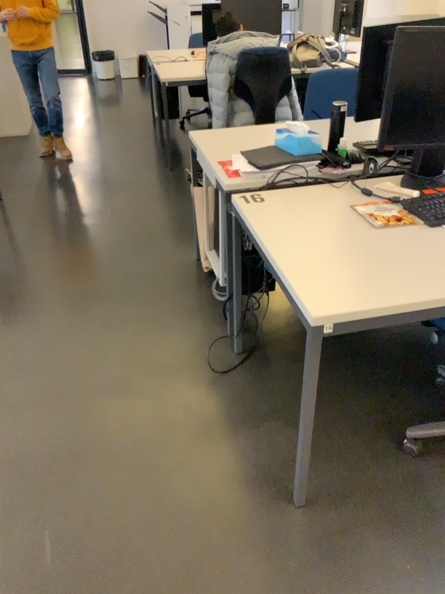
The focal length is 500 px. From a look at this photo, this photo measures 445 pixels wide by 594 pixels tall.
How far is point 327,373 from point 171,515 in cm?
88

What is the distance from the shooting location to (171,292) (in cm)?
263

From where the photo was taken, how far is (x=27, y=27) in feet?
13.5

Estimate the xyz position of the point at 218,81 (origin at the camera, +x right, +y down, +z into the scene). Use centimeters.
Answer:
(-3, -157, 374)

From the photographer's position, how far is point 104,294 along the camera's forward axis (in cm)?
264

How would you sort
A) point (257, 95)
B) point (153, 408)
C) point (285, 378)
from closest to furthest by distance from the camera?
point (153, 408) → point (285, 378) → point (257, 95)

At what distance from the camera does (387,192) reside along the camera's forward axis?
5.87 feet

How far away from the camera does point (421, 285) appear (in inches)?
50.0

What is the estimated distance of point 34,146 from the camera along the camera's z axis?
498cm

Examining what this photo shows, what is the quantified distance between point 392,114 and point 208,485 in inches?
54.5

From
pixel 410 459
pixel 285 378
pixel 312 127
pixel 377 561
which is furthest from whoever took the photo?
pixel 312 127

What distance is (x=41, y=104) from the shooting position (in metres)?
4.36

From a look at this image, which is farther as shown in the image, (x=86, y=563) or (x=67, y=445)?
(x=67, y=445)

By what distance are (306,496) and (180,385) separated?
69 centimetres

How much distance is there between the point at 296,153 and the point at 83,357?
1.26 metres

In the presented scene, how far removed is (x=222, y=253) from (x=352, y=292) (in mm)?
929

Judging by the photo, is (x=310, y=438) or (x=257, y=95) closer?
(x=310, y=438)

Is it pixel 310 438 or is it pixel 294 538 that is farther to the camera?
pixel 310 438

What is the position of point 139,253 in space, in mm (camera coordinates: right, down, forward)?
(-501, -228, 3021)

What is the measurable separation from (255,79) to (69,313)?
2.21 metres

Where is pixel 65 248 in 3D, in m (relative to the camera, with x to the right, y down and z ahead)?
(-0.98, -0.26, 3.10)

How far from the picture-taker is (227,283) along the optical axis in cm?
213

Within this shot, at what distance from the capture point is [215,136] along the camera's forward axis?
2.48 metres
